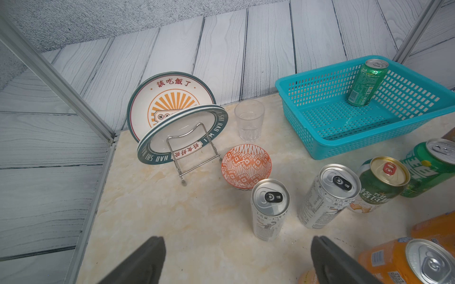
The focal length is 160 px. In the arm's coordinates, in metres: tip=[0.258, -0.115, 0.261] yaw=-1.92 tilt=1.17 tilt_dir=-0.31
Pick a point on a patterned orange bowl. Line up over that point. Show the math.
Patterned orange bowl: at (247, 162)
Going straight down, the gripper lands at: (244, 275)
Offset right in the picture: about 0.018 m
Offset up in the picture: about 0.217 m
Picture right, in the arm's axes = (cos(yaw), sin(yaw)) = (cos(-1.92), sin(-1.92)) = (-0.342, -0.940)
Picture up, in the arm's axes = (-sin(yaw), cos(yaw)) = (0.940, -0.342)
Move = offset right * picture right + offset up * picture up = 0.018 * (-0.342, -0.940) + 0.217 * (0.940, -0.342) = (0.198, -0.091) m
Goal = tip + move = (0.258, -0.115) + (0.198, -0.091) = (0.456, -0.206) m
Distance to move = sqrt(0.198^2 + (-0.091)^2) = 0.218 m
Already lined up (within 0.02 m)? 0.218 >= 0.02, so no
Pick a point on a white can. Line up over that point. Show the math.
White can: at (335, 186)
Going straight down, the gripper lands at: (244, 275)
Offset right in the picture: about 0.135 m
Offset up in the picture: about 0.083 m
Picture right, in the arm's axes = (cos(yaw), sin(yaw)) = (cos(-1.92), sin(-1.92)) = (-0.342, -0.940)
Picture up, in the arm's axes = (-sin(yaw), cos(yaw)) = (0.940, -0.342)
Move = offset right * picture right + offset up * picture up = 0.135 * (-0.342, -0.940) + 0.083 * (0.940, -0.342) = (0.032, -0.155) m
Goal = tip + move = (0.258, -0.115) + (0.032, -0.155) = (0.290, -0.270) m
Distance to move = sqrt(0.032^2 + (-0.155)^2) = 0.158 m
Already lined up (within 0.02 m)? 0.158 >= 0.02, so no
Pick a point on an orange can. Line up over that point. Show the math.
Orange can: at (408, 260)
Going straight down, the gripper lands at: (244, 275)
Offset right in the picture: about 0.200 m
Offset up in the picture: about 0.004 m
Picture right, in the arm's axes = (cos(yaw), sin(yaw)) = (cos(-1.92), sin(-1.92)) = (-0.342, -0.940)
Picture up, in the arm's axes = (-sin(yaw), cos(yaw)) = (0.940, -0.342)
Move = offset right * picture right + offset up * picture up = 0.200 * (-0.342, -0.940) + 0.004 * (0.940, -0.342) = (-0.065, -0.189) m
Goal = tip + move = (0.258, -0.115) + (-0.065, -0.189) = (0.193, -0.304) m
Distance to move = sqrt((-0.065)^2 + (-0.189)^2) = 0.200 m
Already lined up (within 0.02 m)? 0.200 >= 0.02, so no
